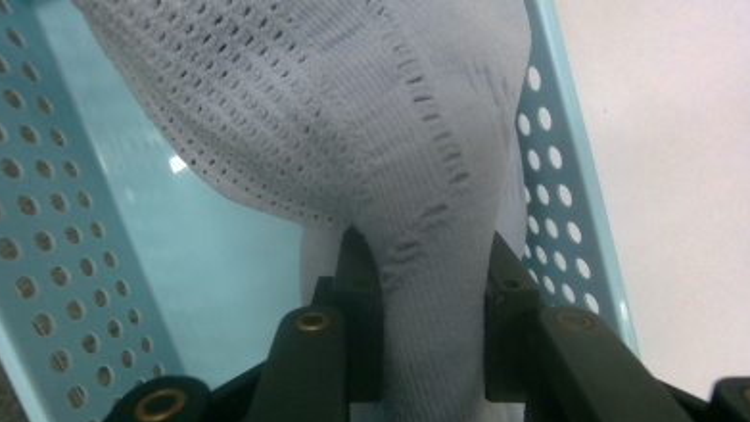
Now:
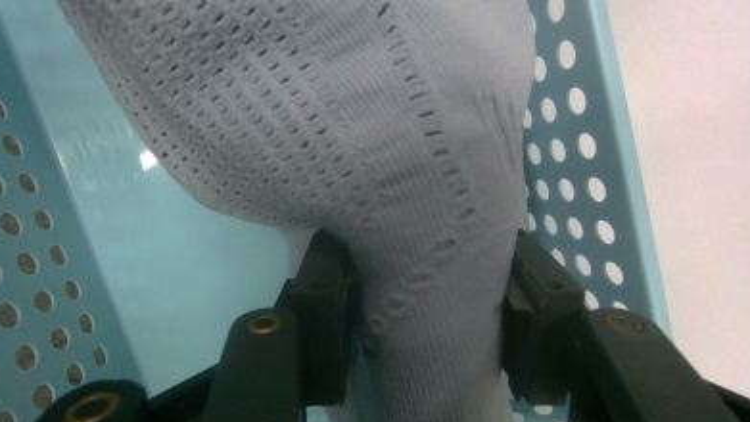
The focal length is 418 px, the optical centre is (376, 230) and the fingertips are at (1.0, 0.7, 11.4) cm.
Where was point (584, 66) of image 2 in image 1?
[546, 87]
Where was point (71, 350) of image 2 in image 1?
[124, 338]
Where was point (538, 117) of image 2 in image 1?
[517, 131]
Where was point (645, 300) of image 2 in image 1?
[608, 293]
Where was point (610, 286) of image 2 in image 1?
[583, 282]
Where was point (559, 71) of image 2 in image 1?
[529, 95]
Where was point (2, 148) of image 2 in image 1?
[63, 170]
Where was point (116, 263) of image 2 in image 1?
[155, 264]
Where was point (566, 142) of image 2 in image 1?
[539, 154]
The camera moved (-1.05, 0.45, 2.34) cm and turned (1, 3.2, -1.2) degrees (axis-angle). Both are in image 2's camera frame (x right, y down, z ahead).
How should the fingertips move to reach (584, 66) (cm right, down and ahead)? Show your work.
Match in image 1: (546, 87)
Lens distortion: small
Without the rotation = (546, 87) rotated by (-1, -3.2, 1.2) degrees = (521, 101)
Parallax in x = 521 - 584 = -63 px
Pixels from centre = 521 - 376 = 145 px
Depth = (focal length * move right - pixels from centre * move ahead) / parallax = (418 * (-1.05) - 145 * 2.34) / (-63) = (-438.9 - 339.3) / (-63) = -778.2 / (-63) = 12.4 cm
Right of the camera = (x - centre x) * depth / focal length = (584 - 376) * 12.4 / 418 = 6.2 cm
Down from the camera = (y - centre y) * depth / focal length = (66 - 230) * 12.4 / 418 = -4.9 cm
Offset = (right, down, depth) - fingertips = (6.2, -4.9, 12.4) - (1.0, 0.7, 11.4) = (5.2, -5.6, 1.0) cm
If I closed now, would that point be between the fingertips? no
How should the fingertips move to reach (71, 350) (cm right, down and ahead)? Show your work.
Match in image 1: (124, 338)
Lens distortion: small
Without the rotation = (124, 338) rotated by (-1, -3.2, 1.2) degrees = (87, 344)
Parallax in x = 87 - 71 = 16 px
Pixels from centre = 87 - 376 = -289 px
Depth = (focal length * move right - pixels from centre * move ahead) / parallax = (418 * (-1.05) - (-289) * 2.34) / 16 = (-438.9 - (-676.26)) / 16 = 237.36 / 16 = 14.8 cm
Right of the camera = (x - centre x) * depth / focal length = (71 - 376) * 14.8 / 418 = -10.8 cm
Down from the camera = (y - centre y) * depth / focal length = (350 - 230) * 14.8 / 418 = 4.2 cm
Offset = (right, down, depth) - fingertips = (-10.8, 4.2, 14.8) - (1.0, 0.7, 11.4) = (-11.8, 3.5, 3.4) cm
If I closed now, would that point be between the fingertips? no
